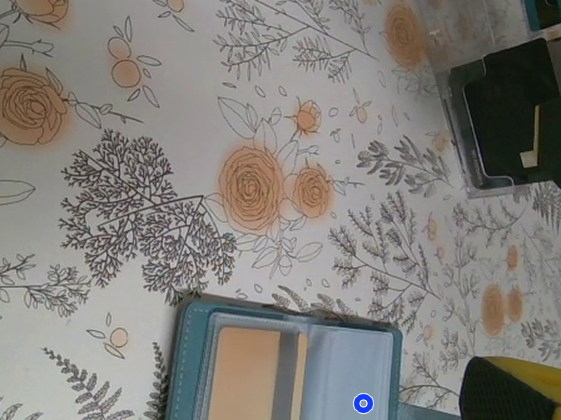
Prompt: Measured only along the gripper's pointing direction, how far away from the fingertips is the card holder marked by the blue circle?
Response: Close to 11.5 cm.

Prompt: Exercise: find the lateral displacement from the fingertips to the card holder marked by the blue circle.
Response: I'd say 7.5 cm to the right.

